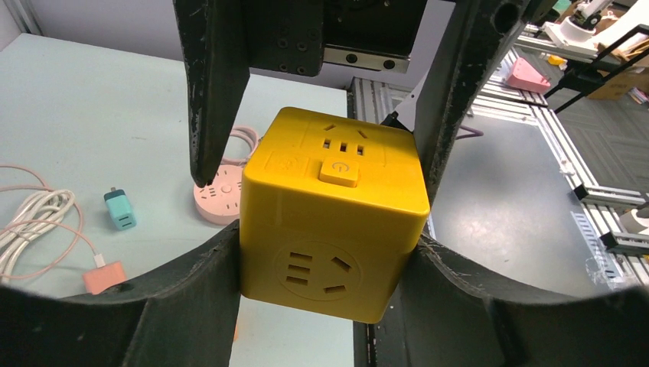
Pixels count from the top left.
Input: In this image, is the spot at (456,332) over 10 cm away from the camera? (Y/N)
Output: N.
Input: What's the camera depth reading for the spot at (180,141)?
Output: The distance from the camera to the spot at (180,141) is 60.4 cm.
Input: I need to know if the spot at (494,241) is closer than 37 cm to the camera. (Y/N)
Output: N.
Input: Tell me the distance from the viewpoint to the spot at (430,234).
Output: The distance from the camera to the spot at (430,234) is 58.9 cm.
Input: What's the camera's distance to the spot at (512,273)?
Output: The spot at (512,273) sits 57.6 cm from the camera.
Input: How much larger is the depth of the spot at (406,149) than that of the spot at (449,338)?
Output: Seen from the camera, the spot at (406,149) lies further off than the spot at (449,338) by about 4.8 cm.
